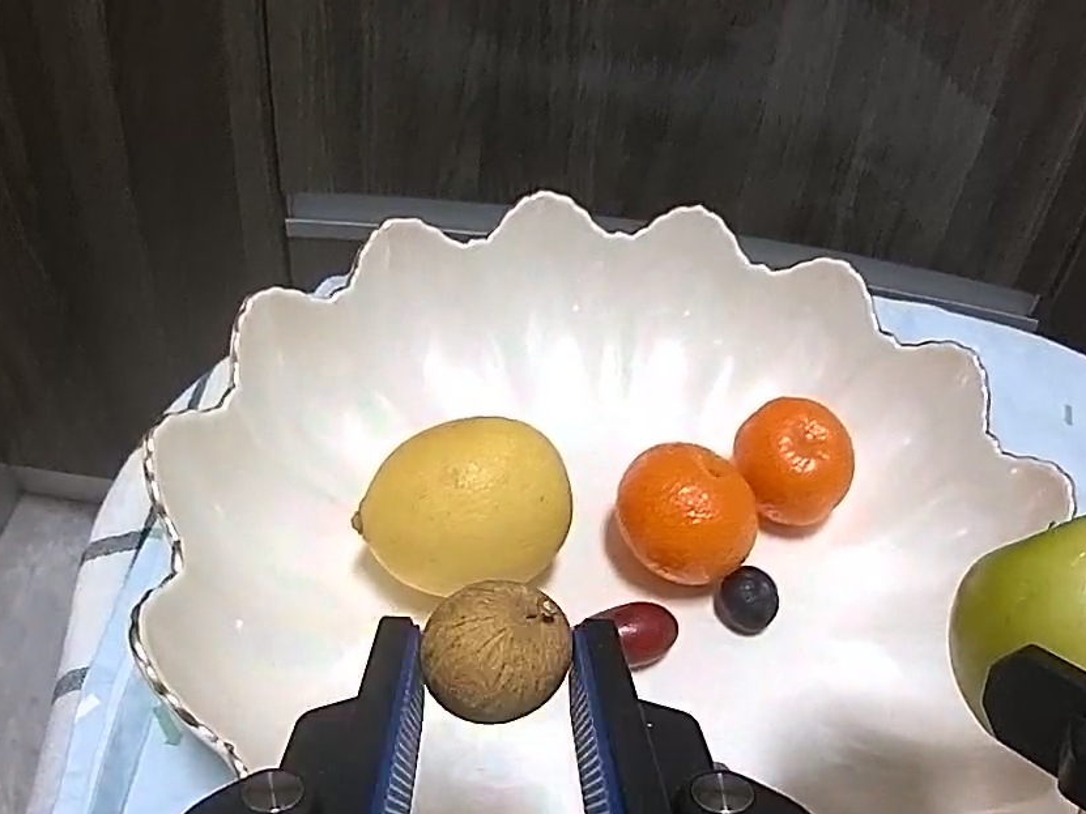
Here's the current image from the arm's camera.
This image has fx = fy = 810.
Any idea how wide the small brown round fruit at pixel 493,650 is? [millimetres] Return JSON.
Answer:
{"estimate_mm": 22}
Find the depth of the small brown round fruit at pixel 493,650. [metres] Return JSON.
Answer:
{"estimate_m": 0.109}
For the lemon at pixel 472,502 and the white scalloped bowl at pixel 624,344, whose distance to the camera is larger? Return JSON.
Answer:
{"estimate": "white scalloped bowl"}
